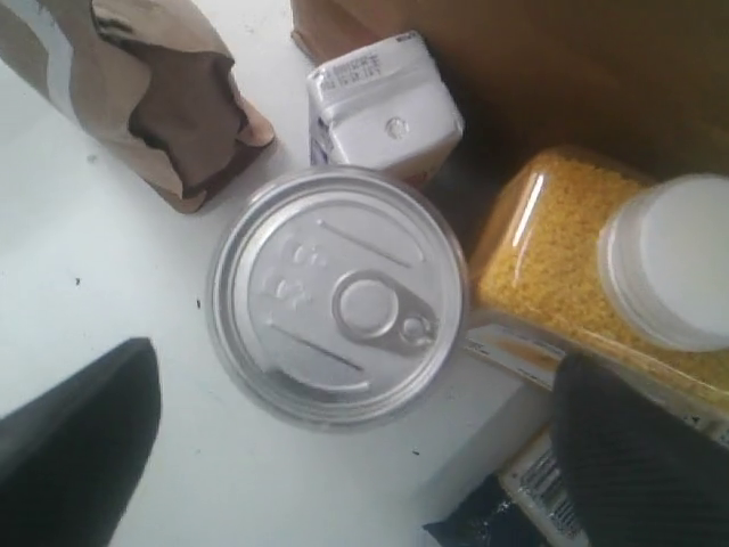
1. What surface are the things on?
A plain white surface
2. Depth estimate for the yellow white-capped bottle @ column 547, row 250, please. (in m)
Approx. 0.156 m.
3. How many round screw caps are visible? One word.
One
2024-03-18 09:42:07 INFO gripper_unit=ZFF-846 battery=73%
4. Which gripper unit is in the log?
The gripper unit in the log is ZFF-846.
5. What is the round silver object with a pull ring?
A can, seen from above
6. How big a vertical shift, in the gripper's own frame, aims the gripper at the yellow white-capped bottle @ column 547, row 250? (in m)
Up by 0.017 m.
